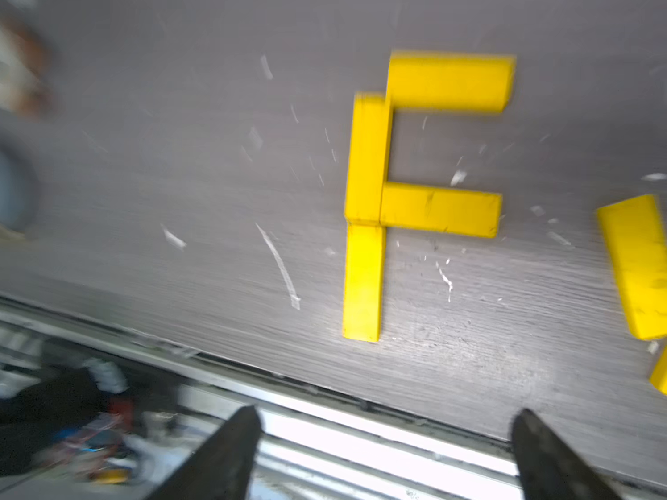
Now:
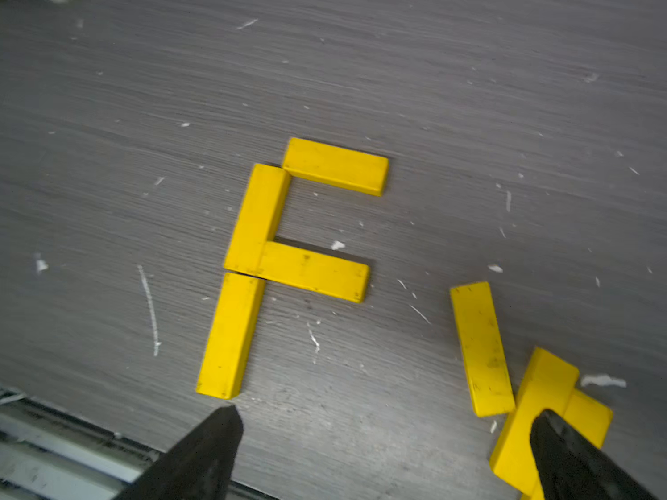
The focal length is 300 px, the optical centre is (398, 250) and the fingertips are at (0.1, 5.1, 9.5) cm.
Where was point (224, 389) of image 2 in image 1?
[368, 332]
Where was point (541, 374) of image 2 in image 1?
out of view
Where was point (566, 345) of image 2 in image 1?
out of view
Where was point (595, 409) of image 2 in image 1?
out of view
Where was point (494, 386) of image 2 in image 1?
[661, 307]
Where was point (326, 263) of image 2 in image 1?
[452, 200]
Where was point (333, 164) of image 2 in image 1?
[444, 84]
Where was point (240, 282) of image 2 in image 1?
[365, 233]
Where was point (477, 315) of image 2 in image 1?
[638, 234]
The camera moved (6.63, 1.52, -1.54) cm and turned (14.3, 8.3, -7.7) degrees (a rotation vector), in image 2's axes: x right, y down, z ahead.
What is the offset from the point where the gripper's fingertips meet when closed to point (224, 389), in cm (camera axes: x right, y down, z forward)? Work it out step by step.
Match in image 1: (368, 332)
Lens distortion: small
Corrected for the turn = (368, 332) rotated by (-14.3, -8.3, 7.7) degrees = (299, 415)
Parallax in x = 299 - 224 = 75 px
Pixels from centre = 299 - 398 = -99 px
Depth = (focal length · move right - pixels from centre · move ahead) / parallax = (300 · 6.63 - (-99) · (-1.54)) / 75 = (1989 - 152.46) / 75 = 1836.54 / 75 = 24.5 cm
Right of the camera ≈ -14.2 cm
Down from the camera ≈ 10.6 cm
From the fingertips = (right, down, depth) - fingertips = (-14.2, 10.6, 24.5) - (0.1, 5.1, 9.5) = (-14.3, 5.5, 15.0) cm
If I closed now, would that point be between the fingertips? no
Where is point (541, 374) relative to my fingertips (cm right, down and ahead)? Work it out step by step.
Match in image 1: out of view, so can't triangulate
Depth by eye ≈ 21.7 cm
Right of the camera ≈ 10.4 cm
Down from the camera ≈ 8.4 cm
From the fingertips = (right, down, depth) - fingertips = (10.4, 8.4, 21.7) - (0.1, 5.1, 9.5) = (10.3, 3.3, 12.2) cm
If I closed now, would that point be between the fingertips? no
